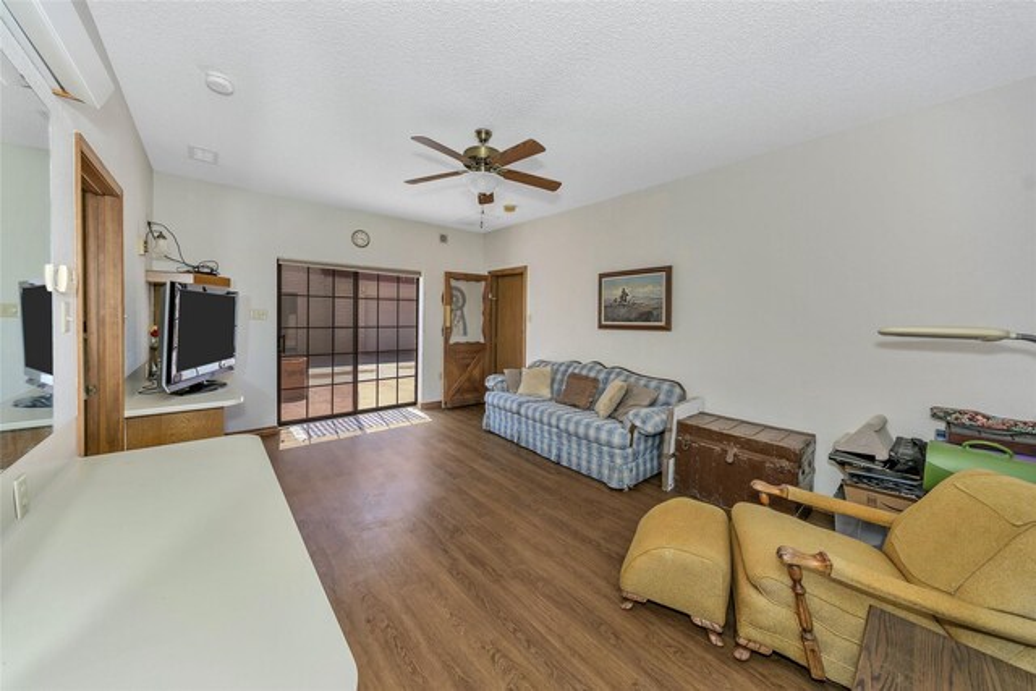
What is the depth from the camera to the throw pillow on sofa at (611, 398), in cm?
364.1
